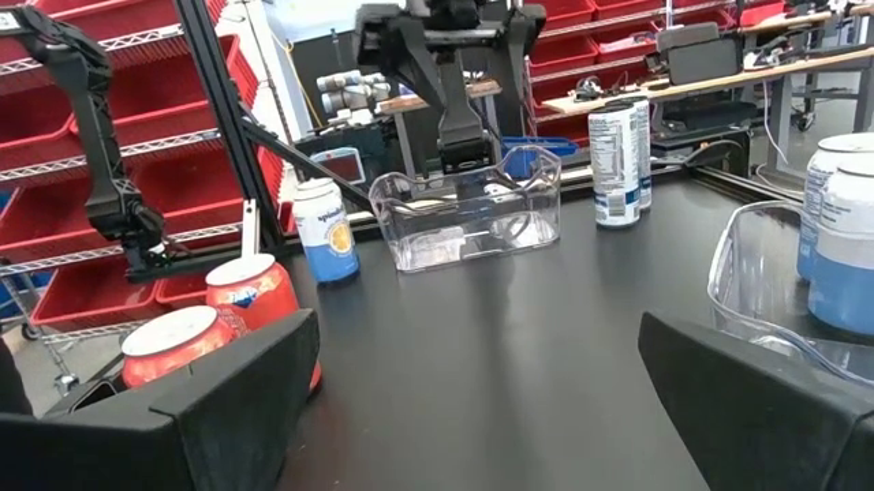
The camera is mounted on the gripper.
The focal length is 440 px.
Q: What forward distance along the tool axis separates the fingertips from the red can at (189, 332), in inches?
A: The red can at (189, 332) is 5.3 in ahead.
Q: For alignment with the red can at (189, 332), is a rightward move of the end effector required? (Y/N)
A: N
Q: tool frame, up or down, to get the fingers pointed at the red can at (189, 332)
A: You'd move down.
